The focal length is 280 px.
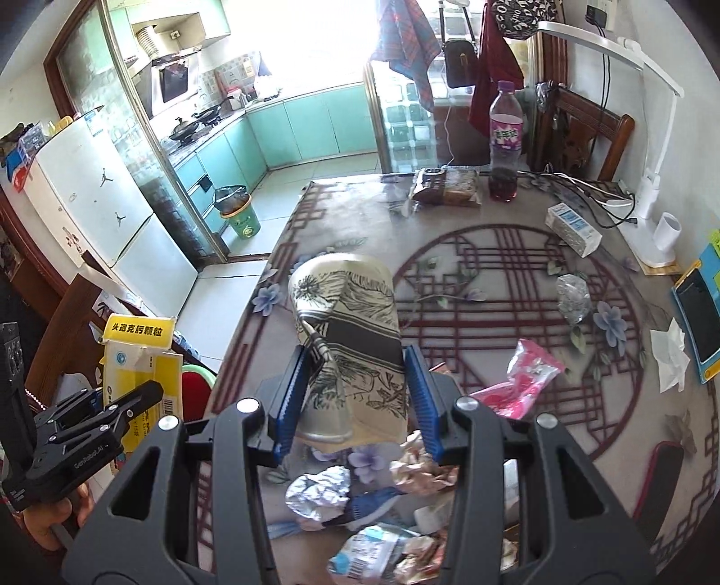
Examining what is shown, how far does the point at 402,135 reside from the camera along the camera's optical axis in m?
1.046

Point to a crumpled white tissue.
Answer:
[671,356]

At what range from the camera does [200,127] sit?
196.4 centimetres

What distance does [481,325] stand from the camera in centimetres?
35.0

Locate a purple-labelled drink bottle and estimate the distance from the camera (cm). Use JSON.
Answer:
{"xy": [506, 135], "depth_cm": 39.4}

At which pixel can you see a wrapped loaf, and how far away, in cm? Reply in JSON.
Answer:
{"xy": [446, 187], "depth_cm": 51.2}

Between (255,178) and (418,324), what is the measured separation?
2694mm

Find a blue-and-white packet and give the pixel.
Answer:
(378,549)

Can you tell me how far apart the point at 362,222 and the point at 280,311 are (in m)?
0.239

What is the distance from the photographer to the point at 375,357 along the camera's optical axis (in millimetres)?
117

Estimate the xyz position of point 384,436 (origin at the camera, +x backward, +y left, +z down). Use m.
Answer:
(-0.108, -0.012, 0.068)

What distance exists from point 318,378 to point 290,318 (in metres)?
0.335

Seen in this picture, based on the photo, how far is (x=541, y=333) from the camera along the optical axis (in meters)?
0.316

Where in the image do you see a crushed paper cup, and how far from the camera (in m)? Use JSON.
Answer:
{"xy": [351, 324], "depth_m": 0.121}

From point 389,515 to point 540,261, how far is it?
0.433m

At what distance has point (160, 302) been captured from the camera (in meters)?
1.455

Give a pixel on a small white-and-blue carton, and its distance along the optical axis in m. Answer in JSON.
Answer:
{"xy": [572, 227], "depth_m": 0.376}

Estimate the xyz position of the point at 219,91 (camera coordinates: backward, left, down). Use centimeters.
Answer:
(-241.3, 165.2, -227.1)

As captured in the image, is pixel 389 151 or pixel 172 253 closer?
pixel 389 151

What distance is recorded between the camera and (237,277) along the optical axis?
171.2 centimetres

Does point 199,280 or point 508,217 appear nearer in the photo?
point 508,217

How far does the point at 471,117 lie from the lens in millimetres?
824

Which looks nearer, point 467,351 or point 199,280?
point 467,351
